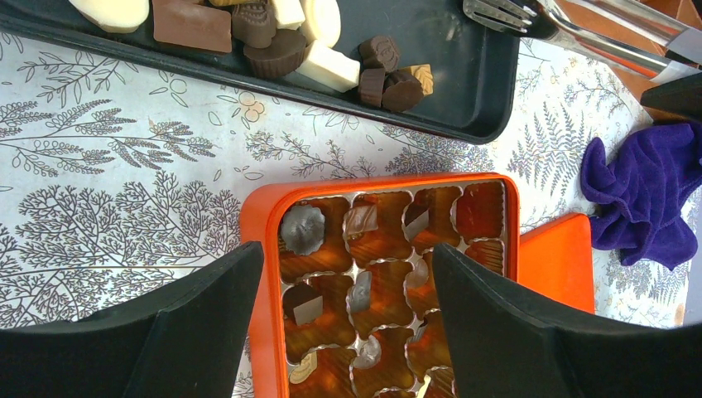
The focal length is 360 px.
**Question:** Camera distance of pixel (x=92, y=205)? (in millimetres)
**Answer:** 174

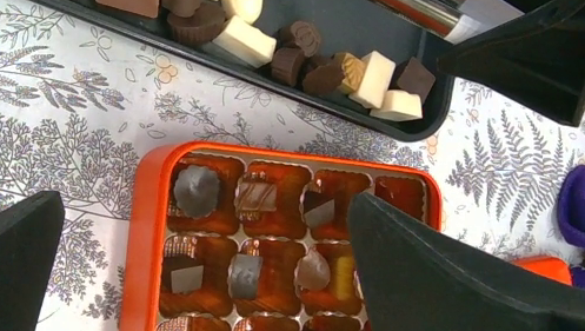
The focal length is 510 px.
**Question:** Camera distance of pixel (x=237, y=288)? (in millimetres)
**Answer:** 299

